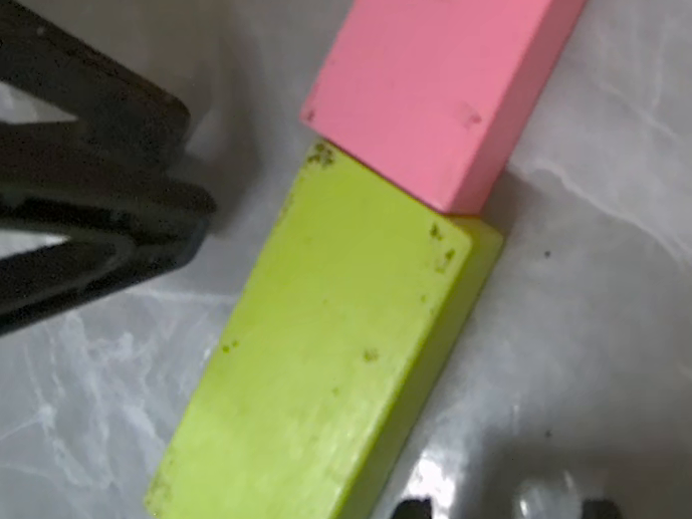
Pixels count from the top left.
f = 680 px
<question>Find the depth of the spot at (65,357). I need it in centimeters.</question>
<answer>15.2 centimeters</answer>
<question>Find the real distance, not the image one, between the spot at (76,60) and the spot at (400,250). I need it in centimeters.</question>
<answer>5.8 centimeters</answer>
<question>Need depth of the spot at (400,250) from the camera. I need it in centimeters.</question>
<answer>9.8 centimeters</answer>
